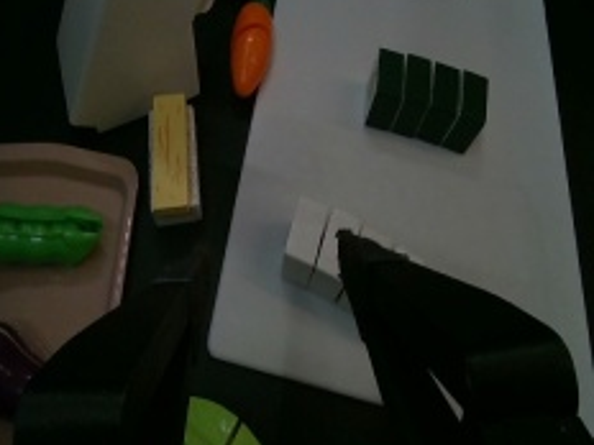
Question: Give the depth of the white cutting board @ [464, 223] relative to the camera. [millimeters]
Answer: about 335 mm

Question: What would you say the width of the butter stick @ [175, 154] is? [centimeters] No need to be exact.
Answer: about 4 cm

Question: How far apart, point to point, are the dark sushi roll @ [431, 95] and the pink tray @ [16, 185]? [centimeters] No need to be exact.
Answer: about 35 cm

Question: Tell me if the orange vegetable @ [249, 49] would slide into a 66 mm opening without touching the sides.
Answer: yep

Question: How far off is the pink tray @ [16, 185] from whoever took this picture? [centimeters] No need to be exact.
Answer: about 33 cm

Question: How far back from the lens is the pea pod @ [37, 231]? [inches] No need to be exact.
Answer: about 12 in

